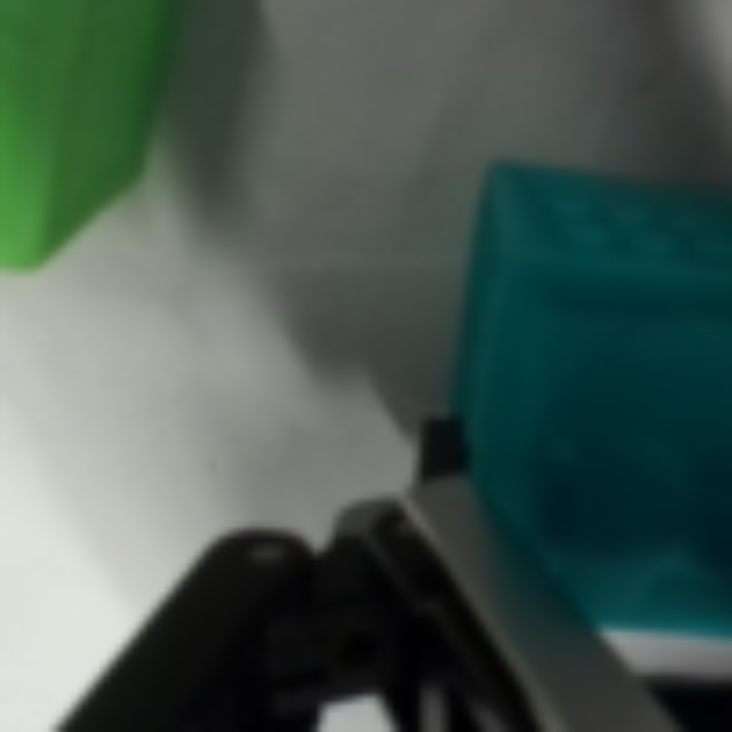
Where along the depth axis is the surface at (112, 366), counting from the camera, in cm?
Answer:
roughly 17.6 centimeters
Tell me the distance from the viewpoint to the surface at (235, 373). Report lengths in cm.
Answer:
roughly 17.5 centimeters
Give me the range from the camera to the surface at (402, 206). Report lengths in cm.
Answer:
roughly 16.0 centimeters
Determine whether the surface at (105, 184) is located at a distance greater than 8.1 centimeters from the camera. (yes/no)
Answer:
yes
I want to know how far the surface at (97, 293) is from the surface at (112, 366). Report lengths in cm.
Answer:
roughly 1.5 centimeters
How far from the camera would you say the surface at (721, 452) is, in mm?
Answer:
roughly 110 millimeters
